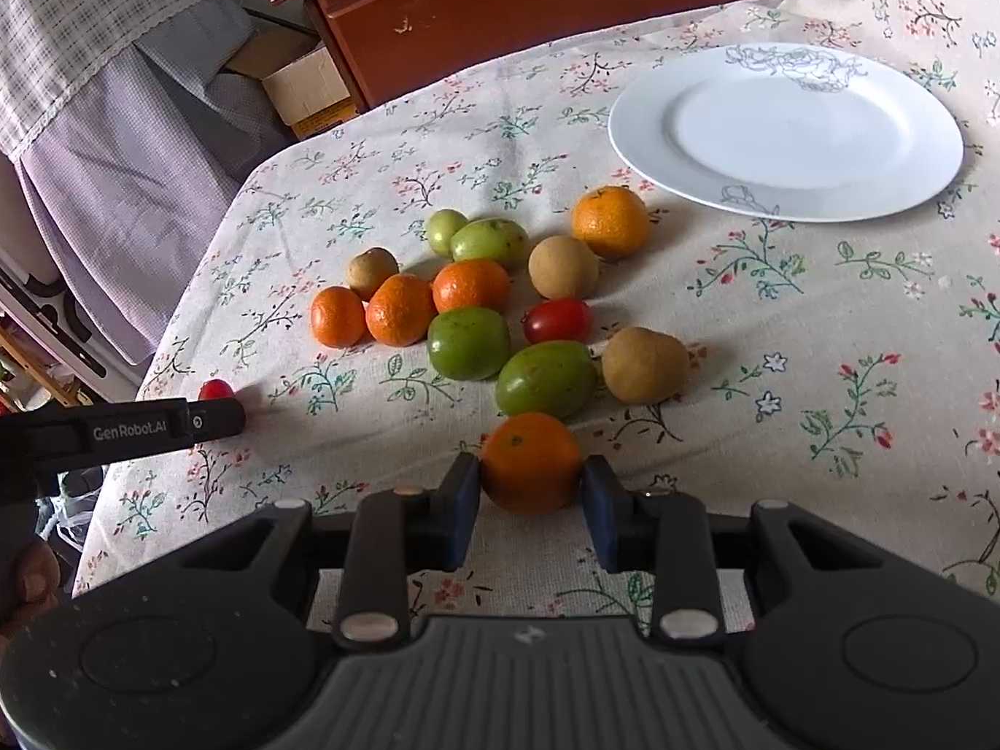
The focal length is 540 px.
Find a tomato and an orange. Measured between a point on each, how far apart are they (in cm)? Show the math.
Tomato: pixel (565, 318), depth ≈ 20.5 cm
Orange: pixel (533, 459), depth ≈ 13.7 cm
Gap across the image ≈ 4.1 cm
Depth gap = 20.5 - 13.7 = 6.8 cm
Distance = √(gap across the image² + depth gap²) = √(4.1² + 6.8²) = 7.9 cm
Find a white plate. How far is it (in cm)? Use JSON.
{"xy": [792, 130], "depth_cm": 25.9}
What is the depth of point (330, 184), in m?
0.39
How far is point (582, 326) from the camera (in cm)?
20.5
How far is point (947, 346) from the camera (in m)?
0.15
